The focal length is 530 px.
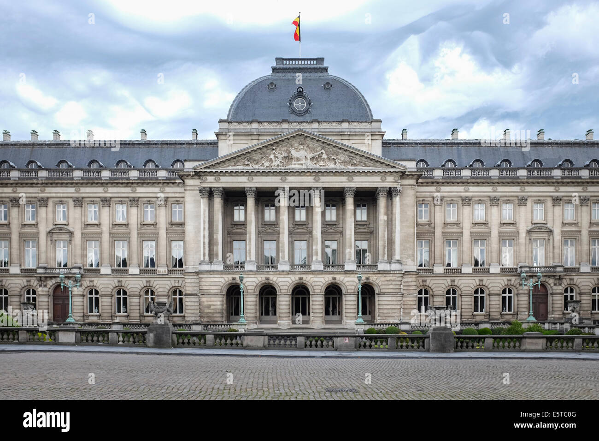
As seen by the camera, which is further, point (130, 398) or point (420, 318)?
point (420, 318)

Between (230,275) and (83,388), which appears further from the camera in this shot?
(230,275)

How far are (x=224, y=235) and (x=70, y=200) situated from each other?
1790 centimetres

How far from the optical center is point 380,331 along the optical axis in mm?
39312

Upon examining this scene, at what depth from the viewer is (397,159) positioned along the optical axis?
58.8m

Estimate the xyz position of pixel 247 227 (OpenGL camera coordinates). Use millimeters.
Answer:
(-5392, -736, -54844)

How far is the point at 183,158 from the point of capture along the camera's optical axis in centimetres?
6331

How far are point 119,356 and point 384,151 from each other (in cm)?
4402

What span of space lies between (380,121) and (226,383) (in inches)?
1716

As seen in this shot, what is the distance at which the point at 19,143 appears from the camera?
63438 mm

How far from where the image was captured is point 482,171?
5988 centimetres

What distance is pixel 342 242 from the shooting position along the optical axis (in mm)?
58375

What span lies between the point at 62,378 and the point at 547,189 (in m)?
55.1

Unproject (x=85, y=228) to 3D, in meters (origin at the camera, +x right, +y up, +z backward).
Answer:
(-24.05, -0.85, -59.66)

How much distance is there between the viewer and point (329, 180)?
180 feet

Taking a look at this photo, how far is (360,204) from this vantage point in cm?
5919

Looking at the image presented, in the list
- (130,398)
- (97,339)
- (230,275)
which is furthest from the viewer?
(230,275)

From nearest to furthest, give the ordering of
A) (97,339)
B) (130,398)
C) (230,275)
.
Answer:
(130,398), (97,339), (230,275)

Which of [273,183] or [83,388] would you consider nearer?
[83,388]

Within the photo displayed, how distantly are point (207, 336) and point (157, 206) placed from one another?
31246 millimetres

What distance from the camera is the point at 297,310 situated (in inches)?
2282

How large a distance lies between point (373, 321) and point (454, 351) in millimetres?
25913
